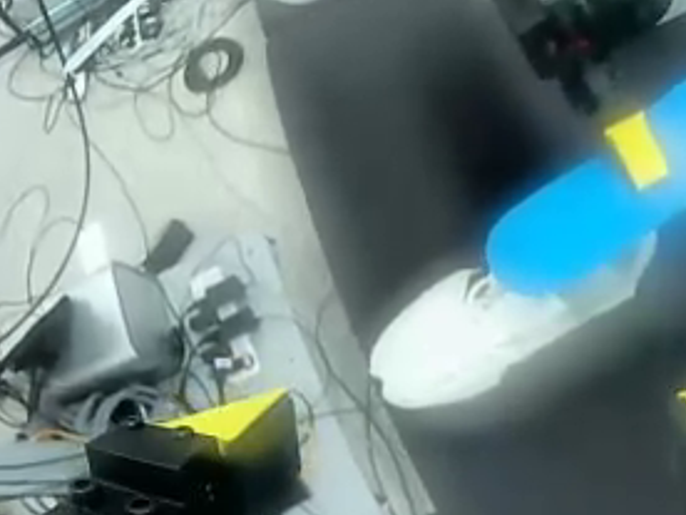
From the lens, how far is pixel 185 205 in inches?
58.11

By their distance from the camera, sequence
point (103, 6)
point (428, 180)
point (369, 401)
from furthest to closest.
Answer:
point (103, 6) > point (369, 401) > point (428, 180)

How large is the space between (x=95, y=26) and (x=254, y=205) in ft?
3.473

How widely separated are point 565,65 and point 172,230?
132.6cm

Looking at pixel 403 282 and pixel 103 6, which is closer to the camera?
pixel 403 282

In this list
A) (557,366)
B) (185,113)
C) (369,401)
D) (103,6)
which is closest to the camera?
(557,366)

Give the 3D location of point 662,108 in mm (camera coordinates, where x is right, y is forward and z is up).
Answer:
(181, 252, 86)

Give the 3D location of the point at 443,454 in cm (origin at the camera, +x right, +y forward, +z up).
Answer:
(9.1, 49.4, -19.7)

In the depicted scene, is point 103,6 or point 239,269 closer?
point 239,269

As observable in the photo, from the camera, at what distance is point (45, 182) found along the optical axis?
1.630 meters

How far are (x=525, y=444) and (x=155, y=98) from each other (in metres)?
1.541

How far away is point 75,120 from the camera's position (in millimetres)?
1659

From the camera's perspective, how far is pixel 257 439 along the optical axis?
10.0 cm

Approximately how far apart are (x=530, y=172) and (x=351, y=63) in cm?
25.6

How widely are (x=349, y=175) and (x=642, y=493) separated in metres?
0.468

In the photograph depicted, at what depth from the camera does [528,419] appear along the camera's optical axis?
483mm

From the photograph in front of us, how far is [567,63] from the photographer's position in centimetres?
27.6

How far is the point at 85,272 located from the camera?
59.02 inches

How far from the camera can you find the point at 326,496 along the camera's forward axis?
1138 mm

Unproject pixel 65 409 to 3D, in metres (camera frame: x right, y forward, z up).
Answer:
(-0.716, 1.149, -0.378)

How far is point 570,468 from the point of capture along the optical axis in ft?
1.519

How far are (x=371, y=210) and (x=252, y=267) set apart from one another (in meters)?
0.775
